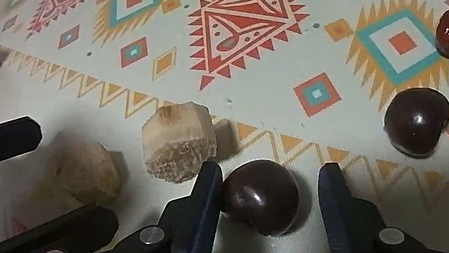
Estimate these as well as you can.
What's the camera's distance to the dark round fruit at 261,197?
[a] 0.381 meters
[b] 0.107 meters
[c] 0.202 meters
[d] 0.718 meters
b
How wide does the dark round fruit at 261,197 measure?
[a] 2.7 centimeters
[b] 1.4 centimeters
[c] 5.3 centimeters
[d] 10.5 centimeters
a
